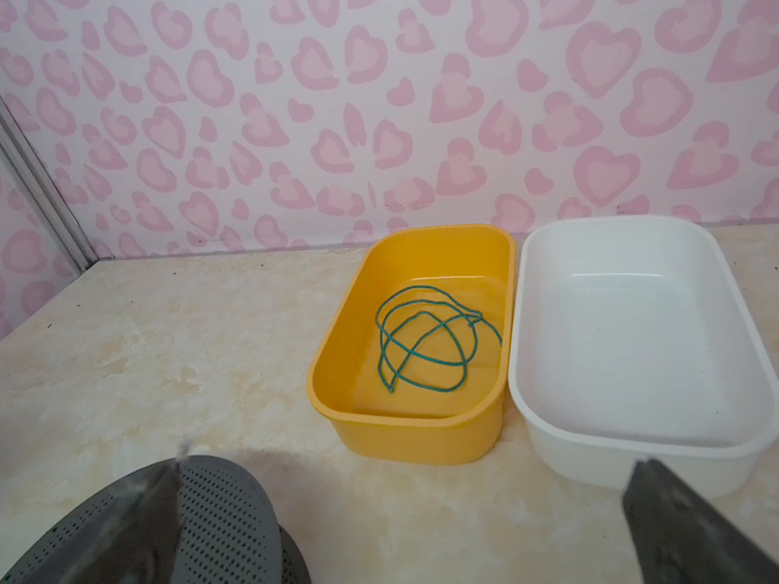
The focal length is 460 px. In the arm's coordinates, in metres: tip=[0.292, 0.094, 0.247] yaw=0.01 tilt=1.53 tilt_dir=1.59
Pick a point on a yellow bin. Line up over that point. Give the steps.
Yellow bin: pixel (407, 425)
Going straight down, the gripper lands: below the picture
Offset right in the picture ≈ -0.036 m
Offset up in the picture ≈ 0.159 m
Picture right, in the arm's axes = (cos(yaw), sin(yaw)) = (cos(0.01), sin(0.01)) = (1.000, 0.010)
Picture up, in the arm's axes = (-sin(yaw), cos(yaw)) = (-0.010, 1.000)
Move = offset right * picture right + offset up * picture up = -0.036 * (1.000, 0.010) + 0.159 * (-0.010, 1.000) = (-0.038, 0.159) m
Goal = tip + move = (0.292, 0.094) + (-0.038, 0.159) = (0.254, 0.253) m
Length of the move = sqrt((-0.038)^2 + 0.159^2) = 0.163 m
Lined up before the move (within 0.02 m)? 0.163 >= 0.02, so no
